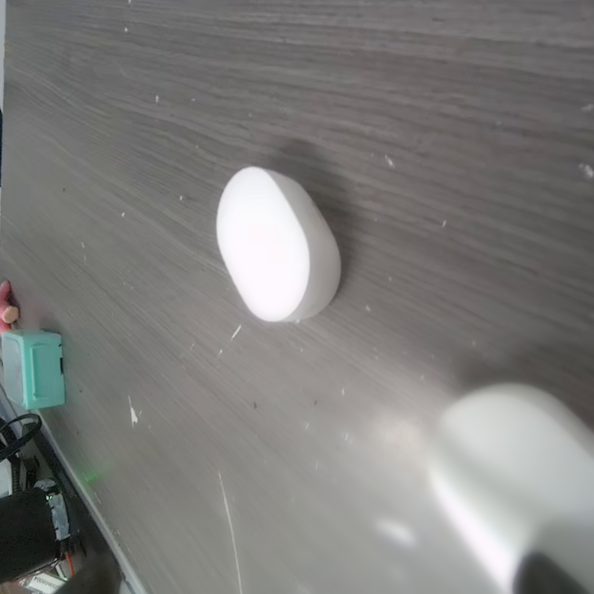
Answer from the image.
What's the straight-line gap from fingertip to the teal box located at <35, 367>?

0.35 meters

